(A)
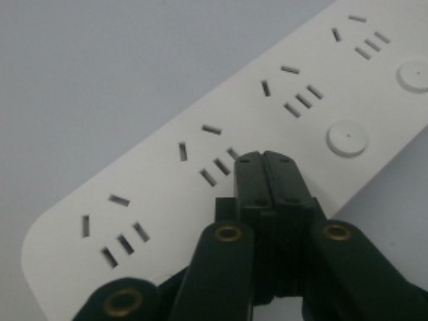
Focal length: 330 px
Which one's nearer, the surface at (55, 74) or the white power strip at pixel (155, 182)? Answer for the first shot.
Between the surface at (55, 74) and the white power strip at pixel (155, 182), the one closer to the camera is the white power strip at pixel (155, 182).

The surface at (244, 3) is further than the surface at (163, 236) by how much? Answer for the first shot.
Measured from the camera, the surface at (244, 3) sits behind the surface at (163, 236) by 8.4 centimeters.

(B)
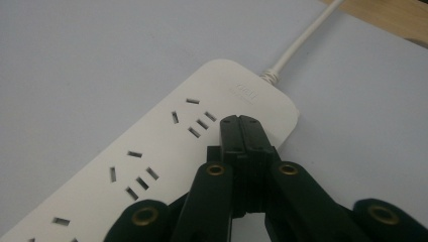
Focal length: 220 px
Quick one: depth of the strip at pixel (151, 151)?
The z-distance from the camera to the strip at pixel (151, 151) is 11.2 centimeters.

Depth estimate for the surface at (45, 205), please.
From the look of it, the surface at (45, 205) is 10.0 centimeters from the camera.

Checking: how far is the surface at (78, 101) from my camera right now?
The camera is separated from the surface at (78, 101) by 16.4 centimeters.

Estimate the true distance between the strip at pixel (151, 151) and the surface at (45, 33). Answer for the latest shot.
Taking depth into account, the strip at pixel (151, 151) and the surface at (45, 33) are 17.6 centimeters apart.

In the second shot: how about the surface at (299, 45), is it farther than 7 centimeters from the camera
Yes.

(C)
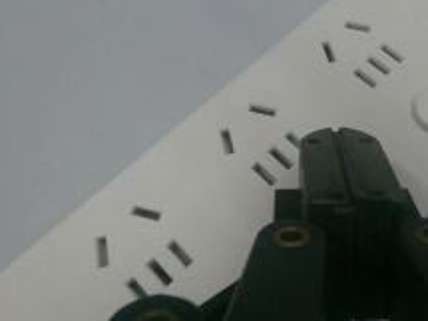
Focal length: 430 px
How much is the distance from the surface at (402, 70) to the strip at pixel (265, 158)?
distance from the surface at (402, 70) to the strip at pixel (265, 158) is roughly 5.0 centimeters

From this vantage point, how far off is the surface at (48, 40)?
The camera is separated from the surface at (48, 40) by 18.6 centimeters.

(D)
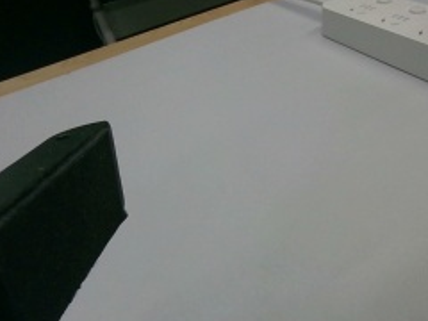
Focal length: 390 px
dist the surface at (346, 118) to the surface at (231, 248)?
The distance separating the surface at (346, 118) and the surface at (231, 248) is roughly 13.6 centimeters.

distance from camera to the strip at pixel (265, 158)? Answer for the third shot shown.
The strip at pixel (265, 158) has a depth from the camera of 11.7 centimeters.

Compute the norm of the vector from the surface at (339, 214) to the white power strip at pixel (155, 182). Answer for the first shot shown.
A straight line from the surface at (339, 214) to the white power strip at pixel (155, 182) would be 7.9 centimeters long.

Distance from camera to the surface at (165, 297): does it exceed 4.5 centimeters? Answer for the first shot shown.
Yes.

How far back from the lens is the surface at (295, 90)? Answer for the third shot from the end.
The camera sees the surface at (295, 90) at a depth of 16.5 centimeters.

